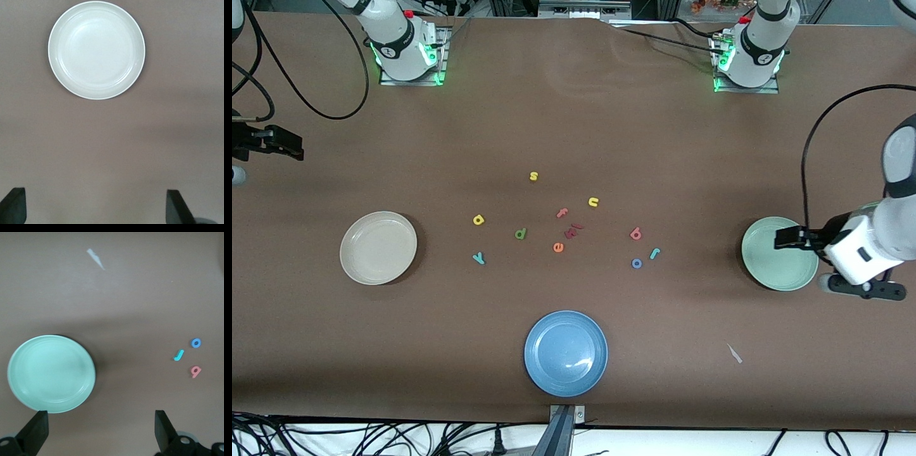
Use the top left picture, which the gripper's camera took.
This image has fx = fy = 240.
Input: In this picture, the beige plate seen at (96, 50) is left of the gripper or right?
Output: left
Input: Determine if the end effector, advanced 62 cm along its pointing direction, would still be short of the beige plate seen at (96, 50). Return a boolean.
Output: false
